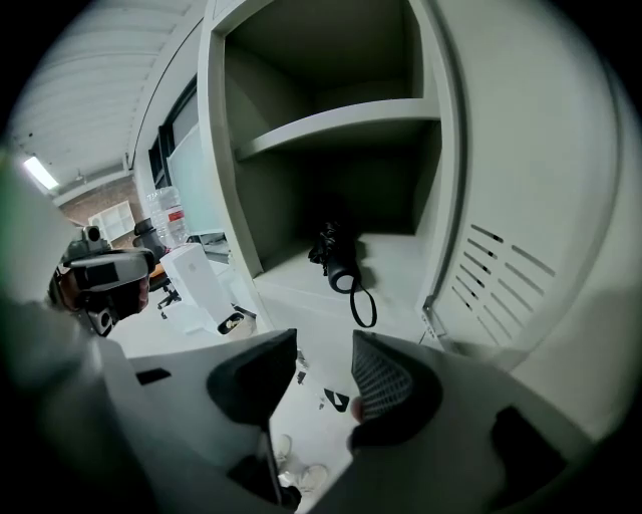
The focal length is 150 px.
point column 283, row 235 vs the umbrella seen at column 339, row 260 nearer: the umbrella seen at column 339, row 260
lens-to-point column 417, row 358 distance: 52 millimetres
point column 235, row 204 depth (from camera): 194 millimetres
